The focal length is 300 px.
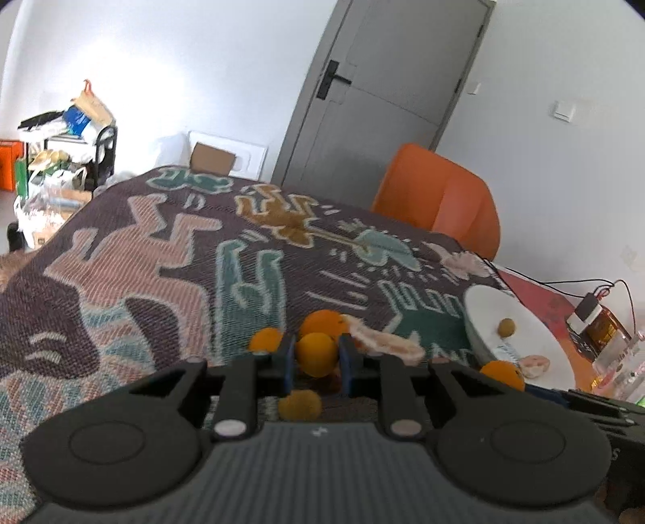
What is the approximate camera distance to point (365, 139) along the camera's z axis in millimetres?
1609

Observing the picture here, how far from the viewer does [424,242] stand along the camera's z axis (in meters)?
0.539

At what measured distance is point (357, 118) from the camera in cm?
153.1

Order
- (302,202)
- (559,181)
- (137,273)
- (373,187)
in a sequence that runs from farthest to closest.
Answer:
1. (373,187)
2. (559,181)
3. (302,202)
4. (137,273)

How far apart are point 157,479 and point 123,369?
0.153 meters

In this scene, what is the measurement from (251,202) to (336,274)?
171 mm

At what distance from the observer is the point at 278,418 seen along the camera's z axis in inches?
6.89

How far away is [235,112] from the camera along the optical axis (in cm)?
142.7

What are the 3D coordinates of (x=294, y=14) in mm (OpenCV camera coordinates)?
(-128, -1333, 1138)

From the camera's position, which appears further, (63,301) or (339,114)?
(339,114)

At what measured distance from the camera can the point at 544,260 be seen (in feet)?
2.906

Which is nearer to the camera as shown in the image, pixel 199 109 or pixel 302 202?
pixel 302 202

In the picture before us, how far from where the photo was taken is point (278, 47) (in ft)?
4.090

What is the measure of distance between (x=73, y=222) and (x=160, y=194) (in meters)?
0.126

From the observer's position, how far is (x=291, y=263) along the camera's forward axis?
0.323 metres

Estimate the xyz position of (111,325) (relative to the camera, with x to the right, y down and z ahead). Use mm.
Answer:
(-150, 41, 177)

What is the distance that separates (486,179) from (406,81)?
73.5cm

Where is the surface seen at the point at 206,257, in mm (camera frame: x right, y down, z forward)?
(-111, -11, 281)

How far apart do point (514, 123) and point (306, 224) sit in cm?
129.5

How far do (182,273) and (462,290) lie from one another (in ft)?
1.264

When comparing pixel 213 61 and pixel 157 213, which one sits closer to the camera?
pixel 157 213

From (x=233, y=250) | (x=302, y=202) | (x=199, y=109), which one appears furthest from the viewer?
(x=199, y=109)

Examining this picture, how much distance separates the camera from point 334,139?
1.586 meters
